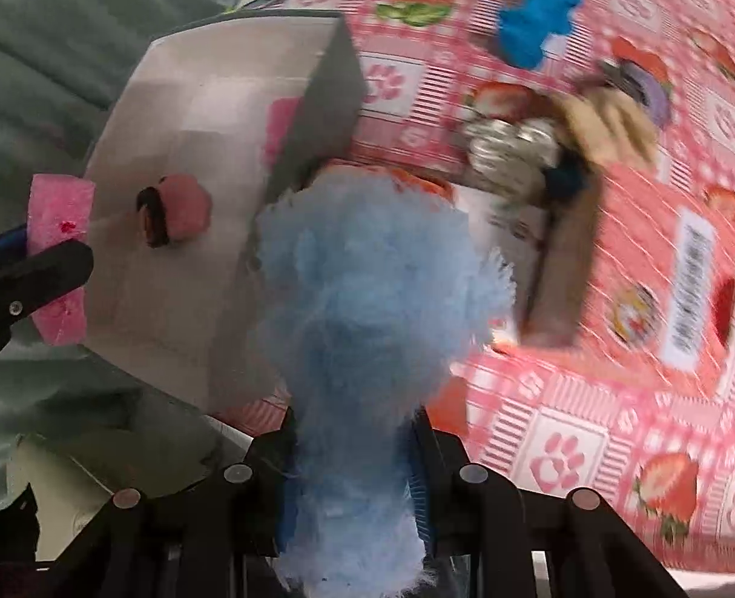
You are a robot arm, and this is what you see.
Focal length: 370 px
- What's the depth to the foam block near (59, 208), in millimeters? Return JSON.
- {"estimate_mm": 101}
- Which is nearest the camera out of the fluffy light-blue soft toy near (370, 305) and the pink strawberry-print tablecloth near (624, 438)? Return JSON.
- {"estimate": "fluffy light-blue soft toy"}
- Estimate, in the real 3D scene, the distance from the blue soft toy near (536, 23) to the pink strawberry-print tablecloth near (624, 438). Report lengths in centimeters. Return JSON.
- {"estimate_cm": 34.5}
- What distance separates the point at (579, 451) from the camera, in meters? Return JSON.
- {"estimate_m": 0.239}
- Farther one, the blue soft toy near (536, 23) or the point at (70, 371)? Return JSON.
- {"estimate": "point at (70, 371)"}
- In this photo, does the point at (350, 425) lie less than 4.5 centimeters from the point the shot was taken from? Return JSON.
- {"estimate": false}
